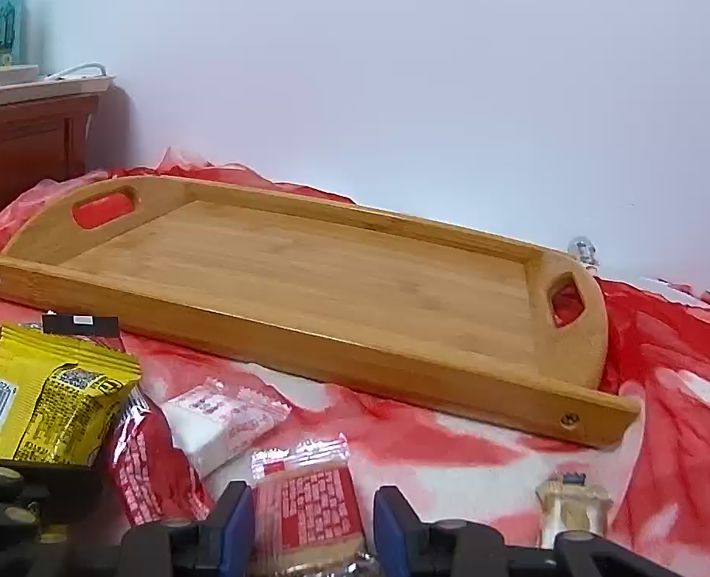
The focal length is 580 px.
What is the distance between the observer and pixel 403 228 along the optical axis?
1.588 ft

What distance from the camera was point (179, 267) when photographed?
1.167ft

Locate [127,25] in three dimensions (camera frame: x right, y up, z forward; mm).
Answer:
(-309, 381, 711)

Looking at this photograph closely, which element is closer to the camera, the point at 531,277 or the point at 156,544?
the point at 156,544

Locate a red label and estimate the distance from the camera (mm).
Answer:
(310,514), 168 mm

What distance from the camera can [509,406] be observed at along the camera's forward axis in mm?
248

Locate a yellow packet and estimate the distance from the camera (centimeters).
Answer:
(39, 406), 17.0 centimeters

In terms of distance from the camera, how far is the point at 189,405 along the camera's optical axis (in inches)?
8.52

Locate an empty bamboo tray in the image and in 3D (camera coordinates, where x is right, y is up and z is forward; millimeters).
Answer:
(317, 359), at (-17, -32, 262)

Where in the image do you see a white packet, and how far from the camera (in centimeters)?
(224,417), 21.1 centimeters

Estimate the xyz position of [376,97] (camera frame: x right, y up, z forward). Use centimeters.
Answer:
(2.8, 23.3, 67.7)

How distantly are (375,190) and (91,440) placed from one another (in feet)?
1.913

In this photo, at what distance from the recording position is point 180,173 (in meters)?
0.679

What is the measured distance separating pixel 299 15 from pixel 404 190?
257 millimetres

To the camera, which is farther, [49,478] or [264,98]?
[264,98]

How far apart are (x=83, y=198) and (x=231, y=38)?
0.399 m

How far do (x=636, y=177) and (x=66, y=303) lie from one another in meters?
0.617

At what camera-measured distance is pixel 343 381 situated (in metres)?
0.263

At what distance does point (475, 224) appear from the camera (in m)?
0.698

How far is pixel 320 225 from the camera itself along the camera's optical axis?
1.575 feet

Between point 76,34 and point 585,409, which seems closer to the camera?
point 585,409
